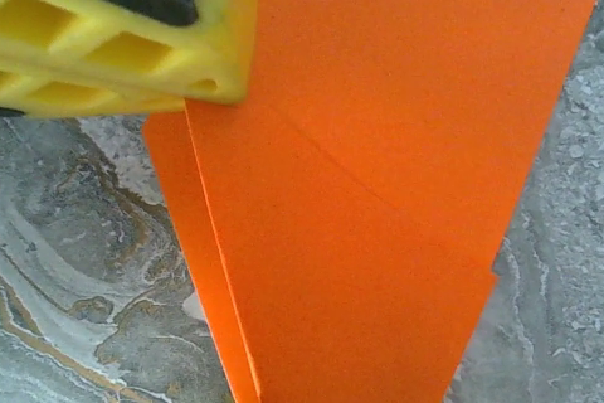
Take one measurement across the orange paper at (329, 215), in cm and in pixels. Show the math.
Actual span ≈ 9.2 cm
Edges: (151, 151), (490, 273)
Span in the image = √((490 - 151)² + (273 - 151)²) = 360 px
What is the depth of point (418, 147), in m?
0.117
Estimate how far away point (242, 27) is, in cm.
6.8
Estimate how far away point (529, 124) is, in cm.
13.1
